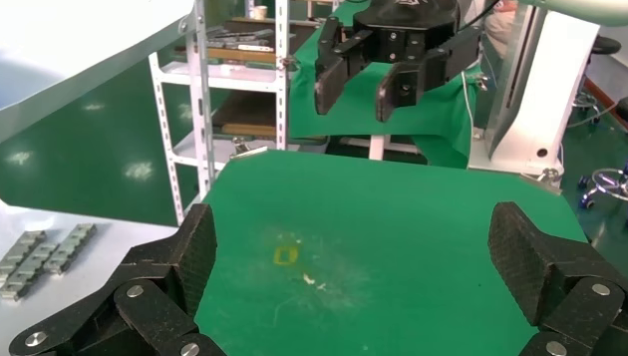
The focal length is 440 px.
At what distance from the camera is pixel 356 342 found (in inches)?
18.00

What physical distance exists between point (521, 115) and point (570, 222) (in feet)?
3.842

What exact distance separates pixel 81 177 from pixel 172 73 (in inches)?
39.18

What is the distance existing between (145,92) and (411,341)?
9.439 ft

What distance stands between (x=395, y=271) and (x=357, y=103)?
916 mm

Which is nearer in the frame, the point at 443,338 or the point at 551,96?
the point at 443,338

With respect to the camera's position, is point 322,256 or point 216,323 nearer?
point 216,323

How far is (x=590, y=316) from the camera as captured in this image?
92 millimetres

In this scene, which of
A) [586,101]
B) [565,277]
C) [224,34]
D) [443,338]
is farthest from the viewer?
[586,101]

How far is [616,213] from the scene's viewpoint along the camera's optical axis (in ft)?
6.554

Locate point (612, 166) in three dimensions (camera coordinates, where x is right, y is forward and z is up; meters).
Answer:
(1.637, 2.333, 0.065)

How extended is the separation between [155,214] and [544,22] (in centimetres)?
168.3

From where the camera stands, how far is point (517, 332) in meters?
0.479

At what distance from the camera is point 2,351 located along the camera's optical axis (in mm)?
544

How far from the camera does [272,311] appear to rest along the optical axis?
487 millimetres

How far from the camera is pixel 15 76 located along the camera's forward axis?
400 mm

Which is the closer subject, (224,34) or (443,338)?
(443,338)

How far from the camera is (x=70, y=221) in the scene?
2.475 feet

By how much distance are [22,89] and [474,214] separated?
1.954ft

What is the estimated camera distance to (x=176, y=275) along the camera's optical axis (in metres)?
0.119

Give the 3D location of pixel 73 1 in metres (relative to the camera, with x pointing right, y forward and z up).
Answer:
(-0.297, 0.541, 0.218)

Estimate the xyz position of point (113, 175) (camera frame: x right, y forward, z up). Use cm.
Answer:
(-95.1, 206.5, 1.3)

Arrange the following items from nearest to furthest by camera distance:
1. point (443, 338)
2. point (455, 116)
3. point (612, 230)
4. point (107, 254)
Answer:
point (443, 338)
point (107, 254)
point (455, 116)
point (612, 230)
